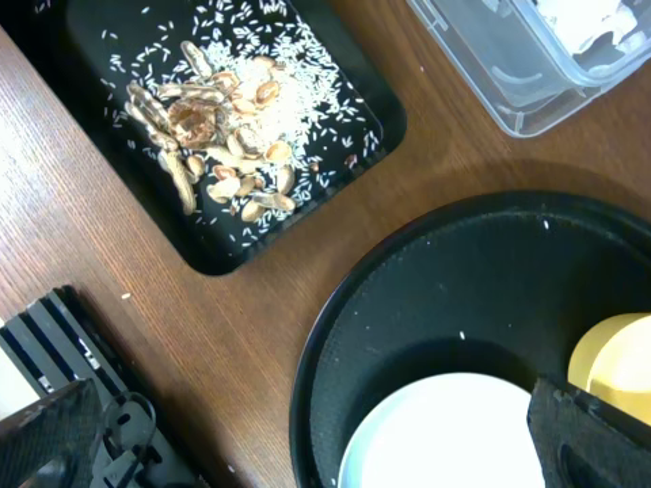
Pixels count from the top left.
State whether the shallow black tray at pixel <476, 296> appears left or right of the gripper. right
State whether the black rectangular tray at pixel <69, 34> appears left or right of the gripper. left
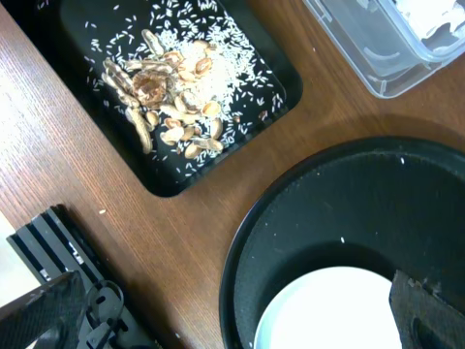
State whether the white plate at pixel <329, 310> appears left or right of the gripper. right
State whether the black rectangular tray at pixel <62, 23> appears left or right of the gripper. left
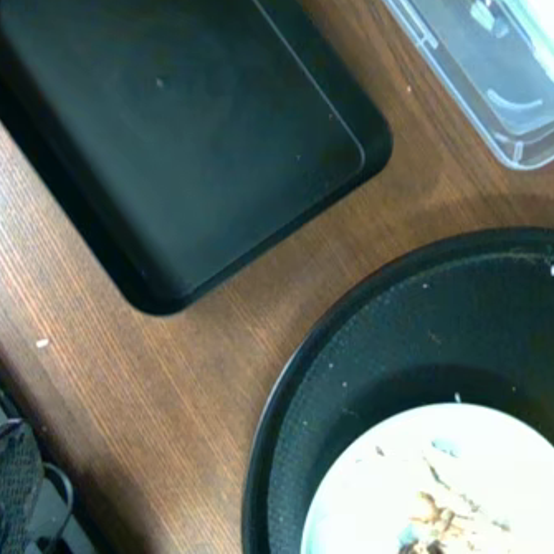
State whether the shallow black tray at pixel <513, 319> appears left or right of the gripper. right
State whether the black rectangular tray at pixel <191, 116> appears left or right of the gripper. left
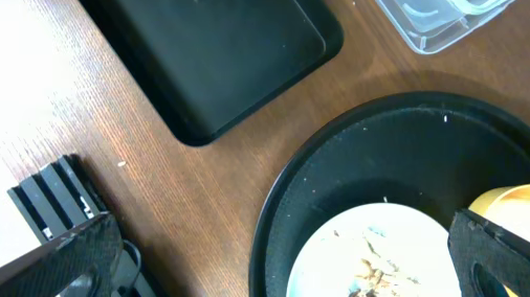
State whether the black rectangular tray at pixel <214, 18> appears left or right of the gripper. left
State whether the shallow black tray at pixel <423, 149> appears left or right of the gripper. right
